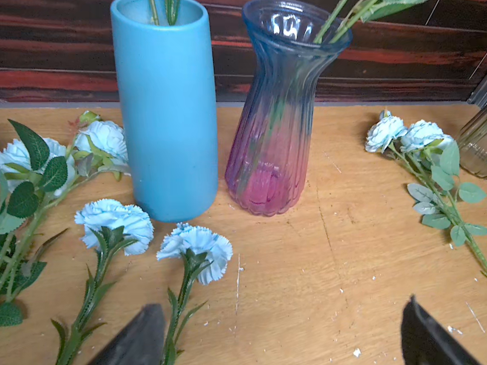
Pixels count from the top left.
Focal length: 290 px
To grab the blue vase at (166, 108), do I steer left or right?
A) left
B) right
A)
Quick check: fingertips to the blue vase at (166, 108), along the approach axis, how far?
A) 5.5 centimeters
B) 11.5 centimeters
C) 7.9 centimeters
D) 16.7 centimeters
D)
What's the depth of the purple vase at (268, 143) in this frame?
A) 65.1 centimeters
B) 13.7 centimeters
C) 6.3 centimeters
D) 29.9 centimeters
D)
